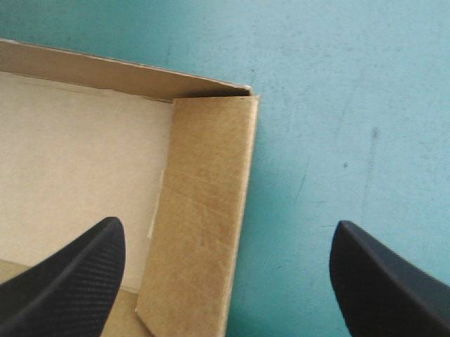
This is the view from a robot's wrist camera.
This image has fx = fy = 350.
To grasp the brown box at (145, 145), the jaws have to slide left.
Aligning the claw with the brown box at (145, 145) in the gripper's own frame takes 7.4 cm to the left and 3.4 cm down.
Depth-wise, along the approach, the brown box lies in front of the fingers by 19.7 cm.
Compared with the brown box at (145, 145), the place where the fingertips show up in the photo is lower.
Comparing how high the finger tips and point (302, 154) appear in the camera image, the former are lower.
